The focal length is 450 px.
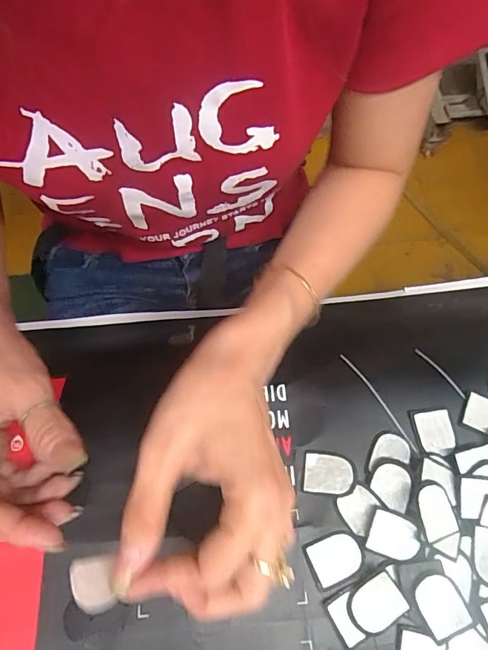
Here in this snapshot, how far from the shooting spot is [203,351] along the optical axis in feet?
0.789

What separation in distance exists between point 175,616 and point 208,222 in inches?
10.66

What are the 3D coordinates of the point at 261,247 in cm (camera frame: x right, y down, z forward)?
(1.7, -7.8, 45.4)

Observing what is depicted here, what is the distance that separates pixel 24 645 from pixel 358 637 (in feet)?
0.633

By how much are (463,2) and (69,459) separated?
303mm

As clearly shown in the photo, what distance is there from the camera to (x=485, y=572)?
0.884ft

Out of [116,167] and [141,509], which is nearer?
[141,509]

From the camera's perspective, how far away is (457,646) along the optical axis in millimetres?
256

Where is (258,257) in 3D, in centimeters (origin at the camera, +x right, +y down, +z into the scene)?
(1.4, -6.7, 44.8)

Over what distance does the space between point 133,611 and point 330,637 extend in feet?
0.384

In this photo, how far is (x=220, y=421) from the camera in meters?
0.214

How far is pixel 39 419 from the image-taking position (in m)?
0.226

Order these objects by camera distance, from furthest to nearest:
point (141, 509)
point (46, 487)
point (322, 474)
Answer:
1. point (322, 474)
2. point (46, 487)
3. point (141, 509)

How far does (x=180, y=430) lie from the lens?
0.693 ft

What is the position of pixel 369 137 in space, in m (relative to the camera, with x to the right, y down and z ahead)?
(0.086, -0.128, 0.309)

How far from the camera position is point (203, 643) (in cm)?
26.3

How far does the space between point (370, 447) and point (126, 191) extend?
9.25 inches

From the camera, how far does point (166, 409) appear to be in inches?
8.60

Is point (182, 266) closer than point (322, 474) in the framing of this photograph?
No

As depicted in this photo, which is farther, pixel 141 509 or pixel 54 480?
pixel 54 480

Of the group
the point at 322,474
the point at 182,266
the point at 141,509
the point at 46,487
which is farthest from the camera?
the point at 182,266

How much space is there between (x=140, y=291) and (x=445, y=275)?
0.963 m

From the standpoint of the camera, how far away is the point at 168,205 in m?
0.320
